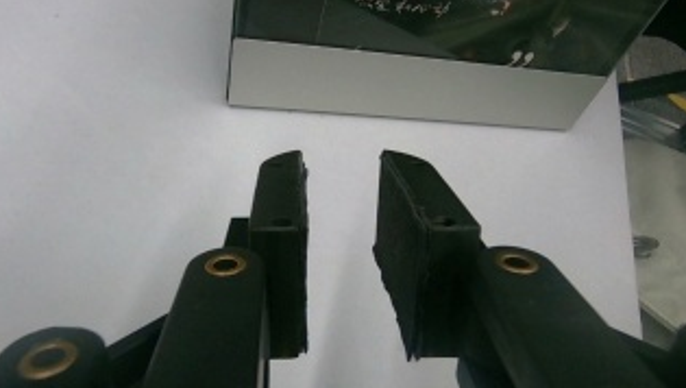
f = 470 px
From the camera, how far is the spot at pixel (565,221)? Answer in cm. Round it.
20 centimeters or so.

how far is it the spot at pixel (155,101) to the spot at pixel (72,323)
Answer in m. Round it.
Looks like 0.09 meters.

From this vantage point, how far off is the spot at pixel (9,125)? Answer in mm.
Close to 156 millimeters.

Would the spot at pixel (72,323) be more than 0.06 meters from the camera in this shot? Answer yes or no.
yes

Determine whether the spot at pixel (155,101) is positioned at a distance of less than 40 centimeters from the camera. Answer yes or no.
yes

